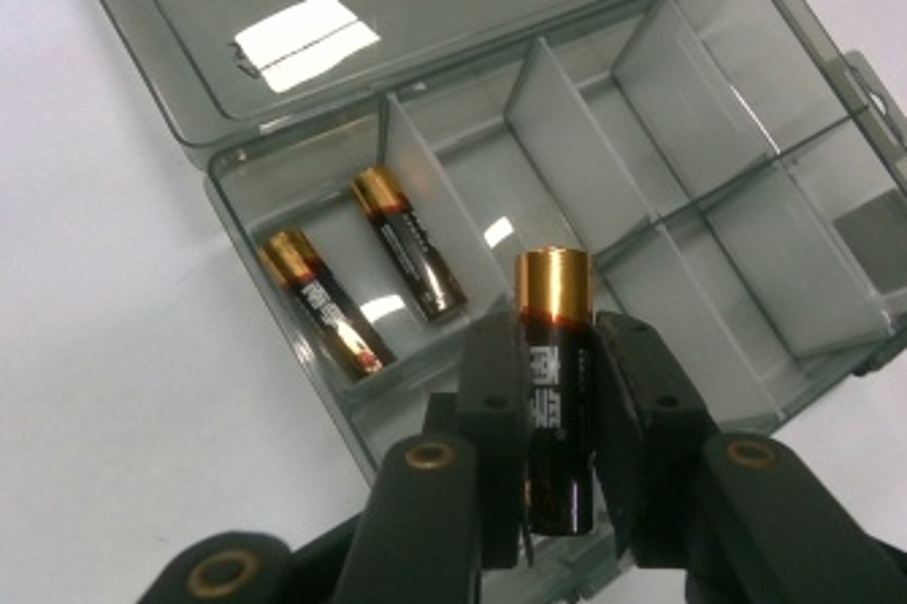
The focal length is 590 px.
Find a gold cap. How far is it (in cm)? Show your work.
Position in the image: (556, 269)
Edges: (518, 284), (591, 284)
Size in the image = 591 − 518 = 73 px
Actual size ≈ 1.2 cm
Depth = focal length × actual size / size in the image = 590 × 1.2 / 73 = 9.7 cm
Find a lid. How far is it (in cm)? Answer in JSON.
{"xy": [253, 63], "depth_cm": 18.6}
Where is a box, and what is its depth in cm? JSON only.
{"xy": [664, 134], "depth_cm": 20.9}
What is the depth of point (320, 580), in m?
0.064
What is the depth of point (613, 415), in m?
0.083
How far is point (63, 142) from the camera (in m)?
0.168
